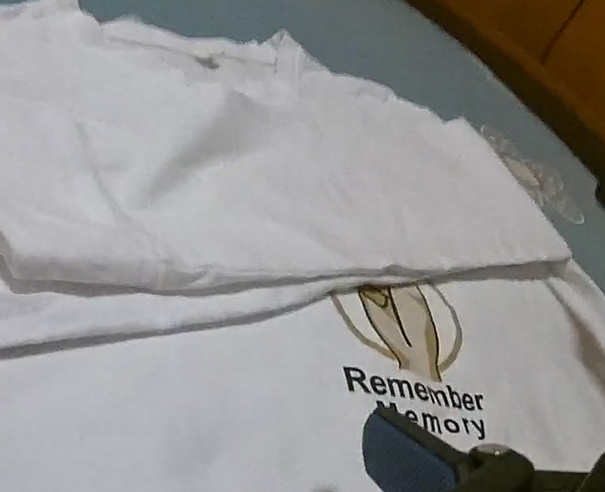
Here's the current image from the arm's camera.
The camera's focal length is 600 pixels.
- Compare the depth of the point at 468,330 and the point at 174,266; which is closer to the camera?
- the point at 174,266
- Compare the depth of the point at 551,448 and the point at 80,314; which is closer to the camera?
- the point at 80,314
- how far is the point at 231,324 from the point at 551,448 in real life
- 6.6 inches
